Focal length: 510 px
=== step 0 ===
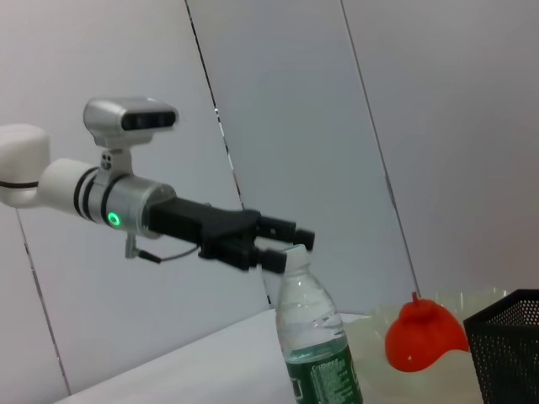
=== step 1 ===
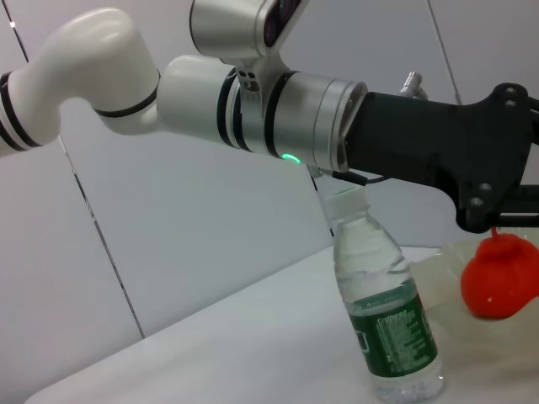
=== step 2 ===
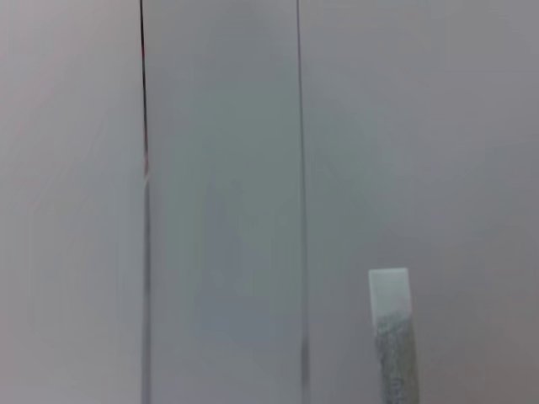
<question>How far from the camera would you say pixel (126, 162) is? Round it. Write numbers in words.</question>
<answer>Thirty-four inches</answer>
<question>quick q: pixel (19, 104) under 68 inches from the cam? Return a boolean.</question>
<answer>True</answer>
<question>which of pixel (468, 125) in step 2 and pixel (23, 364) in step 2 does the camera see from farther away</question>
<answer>Pixel (23, 364) in step 2</answer>
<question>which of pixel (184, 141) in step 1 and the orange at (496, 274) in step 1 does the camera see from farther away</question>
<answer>Pixel (184, 141) in step 1</answer>
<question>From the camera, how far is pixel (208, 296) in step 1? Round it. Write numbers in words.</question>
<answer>Thirty-six inches</answer>
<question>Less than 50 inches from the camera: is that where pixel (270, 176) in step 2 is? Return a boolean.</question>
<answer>True</answer>
